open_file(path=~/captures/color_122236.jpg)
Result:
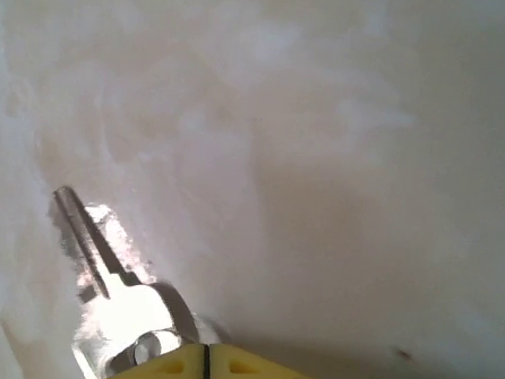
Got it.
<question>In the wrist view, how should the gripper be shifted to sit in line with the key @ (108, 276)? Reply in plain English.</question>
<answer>2.4 centimetres to the left and 1.0 centimetres up.</answer>
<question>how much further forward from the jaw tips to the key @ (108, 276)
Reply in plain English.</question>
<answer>About 1.9 centimetres along the axis.</answer>
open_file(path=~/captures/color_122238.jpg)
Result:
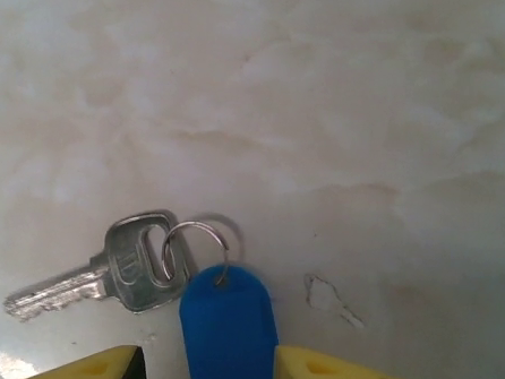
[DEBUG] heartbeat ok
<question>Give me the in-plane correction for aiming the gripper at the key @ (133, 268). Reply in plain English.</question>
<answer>2.0 centimetres to the left and 0.6 centimetres up.</answer>
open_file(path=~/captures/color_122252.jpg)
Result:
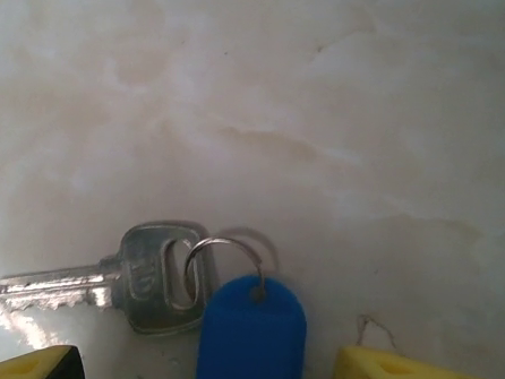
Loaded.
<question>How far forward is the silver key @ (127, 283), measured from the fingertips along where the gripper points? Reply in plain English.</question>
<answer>Still 1.4 centimetres.</answer>
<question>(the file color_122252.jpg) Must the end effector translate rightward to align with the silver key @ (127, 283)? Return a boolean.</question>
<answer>false</answer>
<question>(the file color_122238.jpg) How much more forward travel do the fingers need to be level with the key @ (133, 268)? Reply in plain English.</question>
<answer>Close to 2.8 centimetres.</answer>
